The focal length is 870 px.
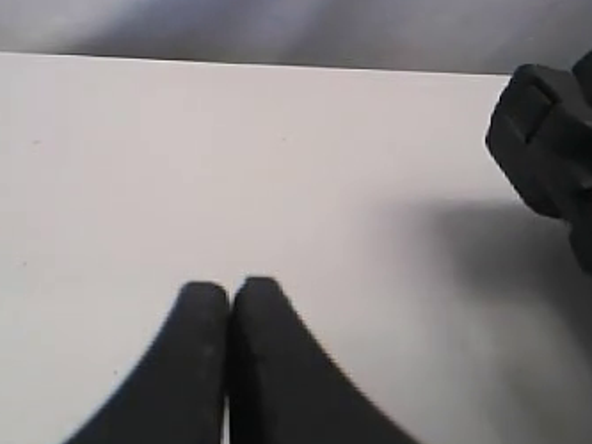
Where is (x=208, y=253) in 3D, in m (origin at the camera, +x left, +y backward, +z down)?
(0.048, -0.480, 0.017)

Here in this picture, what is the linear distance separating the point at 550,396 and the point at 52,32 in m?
0.624

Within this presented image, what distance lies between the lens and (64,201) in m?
0.511

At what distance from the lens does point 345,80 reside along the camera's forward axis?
2.270ft

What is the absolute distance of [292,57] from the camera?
0.909 metres

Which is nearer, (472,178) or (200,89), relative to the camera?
(472,178)

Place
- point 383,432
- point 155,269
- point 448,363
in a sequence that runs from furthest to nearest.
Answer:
point 155,269, point 448,363, point 383,432

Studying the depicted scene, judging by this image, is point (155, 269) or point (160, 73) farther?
point (160, 73)

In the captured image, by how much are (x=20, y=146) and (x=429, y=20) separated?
0.497 m

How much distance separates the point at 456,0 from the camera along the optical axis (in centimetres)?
89.8

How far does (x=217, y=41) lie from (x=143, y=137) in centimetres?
32.1

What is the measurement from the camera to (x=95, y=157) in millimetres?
557

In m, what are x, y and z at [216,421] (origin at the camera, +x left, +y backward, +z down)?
(0.007, -0.082, 0.018)

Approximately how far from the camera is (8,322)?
16.47 inches

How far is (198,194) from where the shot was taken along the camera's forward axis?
0.529 m

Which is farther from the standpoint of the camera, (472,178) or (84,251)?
(472,178)

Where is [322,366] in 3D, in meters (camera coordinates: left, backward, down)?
(-0.003, -0.094, 0.015)

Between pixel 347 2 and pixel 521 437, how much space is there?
586 mm

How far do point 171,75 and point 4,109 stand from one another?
0.439 feet

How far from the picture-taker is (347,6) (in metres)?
0.887

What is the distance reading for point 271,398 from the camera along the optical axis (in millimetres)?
86

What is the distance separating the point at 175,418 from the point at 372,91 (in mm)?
611

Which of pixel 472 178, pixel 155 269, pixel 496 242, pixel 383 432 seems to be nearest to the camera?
pixel 383 432
